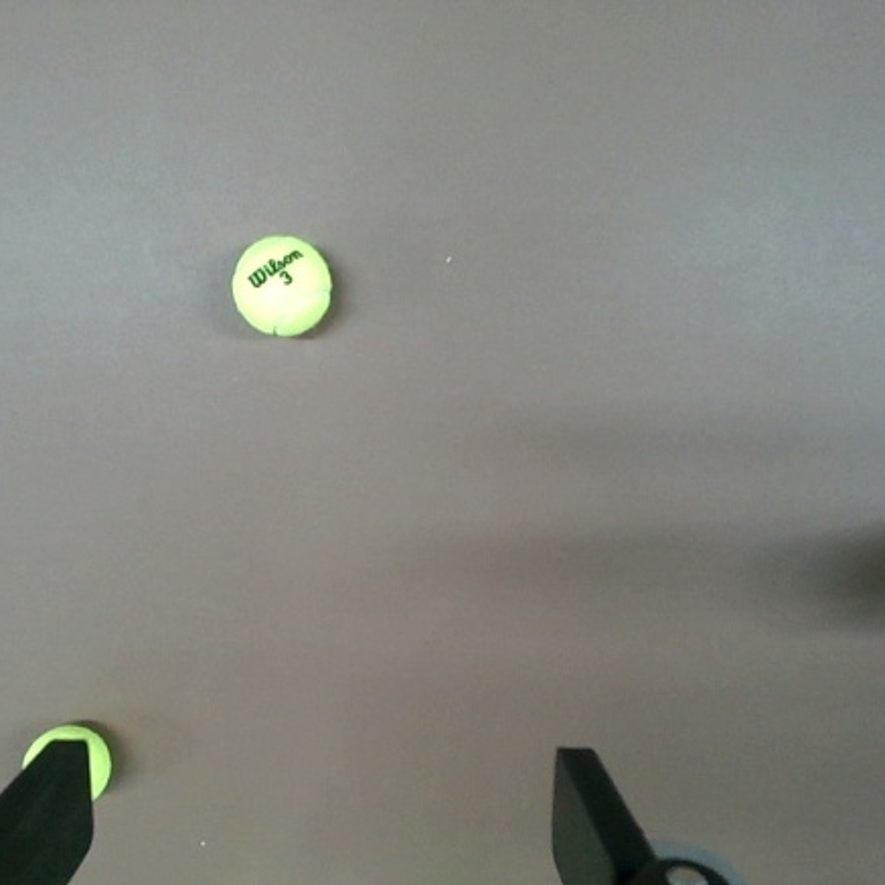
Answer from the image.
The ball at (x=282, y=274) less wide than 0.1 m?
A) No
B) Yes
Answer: B
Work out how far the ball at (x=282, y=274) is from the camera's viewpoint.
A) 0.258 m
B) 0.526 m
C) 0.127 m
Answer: B
